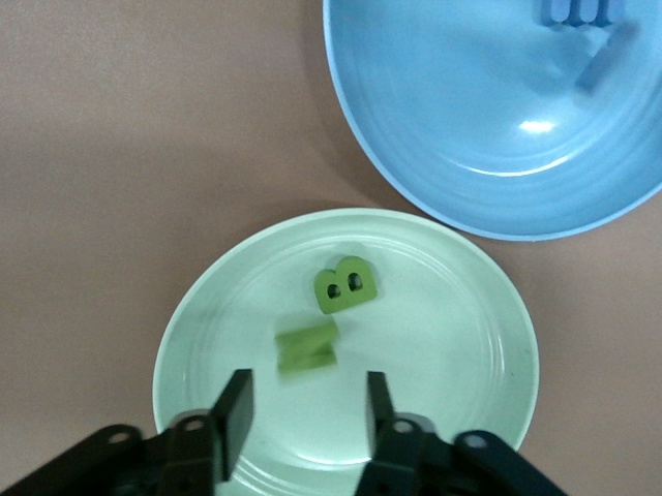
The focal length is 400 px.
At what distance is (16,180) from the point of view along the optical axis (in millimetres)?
188

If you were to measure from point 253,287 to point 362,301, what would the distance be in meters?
0.055

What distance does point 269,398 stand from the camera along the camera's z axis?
0.220m

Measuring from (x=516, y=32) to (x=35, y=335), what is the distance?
0.931ft

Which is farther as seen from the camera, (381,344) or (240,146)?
(381,344)

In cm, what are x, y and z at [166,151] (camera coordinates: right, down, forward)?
(-8.0, -4.8, 19.1)

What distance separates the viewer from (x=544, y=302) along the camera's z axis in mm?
226

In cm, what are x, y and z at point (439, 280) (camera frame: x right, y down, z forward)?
(5.5, 1.5, 21.2)

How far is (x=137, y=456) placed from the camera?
10.5 cm

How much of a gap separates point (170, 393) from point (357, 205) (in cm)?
13.0

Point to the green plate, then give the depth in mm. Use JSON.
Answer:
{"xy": [455, 342], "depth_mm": 222}

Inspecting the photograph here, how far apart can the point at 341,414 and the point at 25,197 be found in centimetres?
19.7

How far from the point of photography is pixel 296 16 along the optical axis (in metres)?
0.183

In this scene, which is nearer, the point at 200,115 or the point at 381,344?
the point at 200,115

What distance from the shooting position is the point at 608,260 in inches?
8.81

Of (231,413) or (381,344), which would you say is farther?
(381,344)

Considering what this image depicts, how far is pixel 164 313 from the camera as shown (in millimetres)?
209

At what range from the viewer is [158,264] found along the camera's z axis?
0.203m
